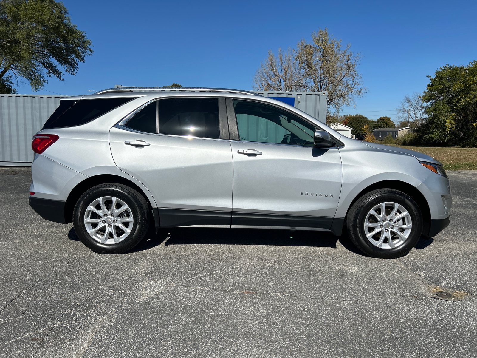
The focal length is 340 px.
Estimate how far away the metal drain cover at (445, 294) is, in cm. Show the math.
Endpoints: (435, 293), (452, 296)
Physical size ~ 15.3 cm
Apparent size = sqrt((452 - 435)**2 + (296 - 293)**2) = 17 px
Depth = focal length * physical size / apparent size = 340 * 15.3 / 17 = 306.0 cm
